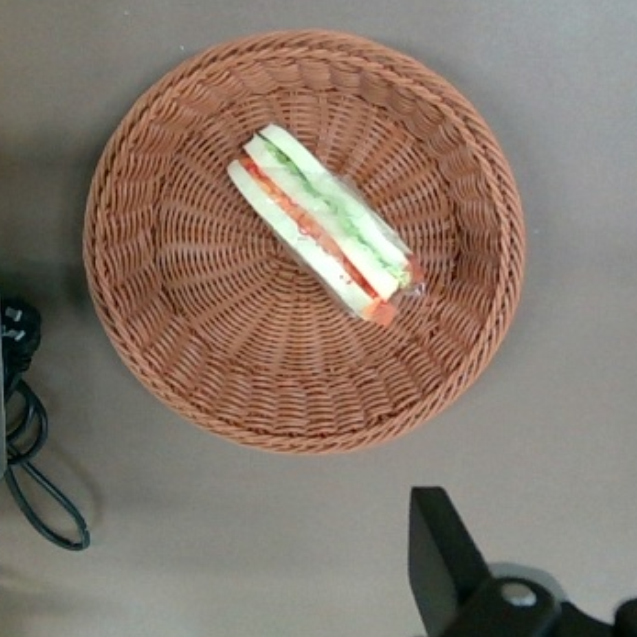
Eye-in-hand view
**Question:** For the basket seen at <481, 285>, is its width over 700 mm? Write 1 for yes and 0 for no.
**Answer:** 0

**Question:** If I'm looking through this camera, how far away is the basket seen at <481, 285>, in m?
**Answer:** 0.484 m

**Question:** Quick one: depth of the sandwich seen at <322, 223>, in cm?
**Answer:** 41.8 cm

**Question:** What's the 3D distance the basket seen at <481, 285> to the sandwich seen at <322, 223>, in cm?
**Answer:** 13.4 cm

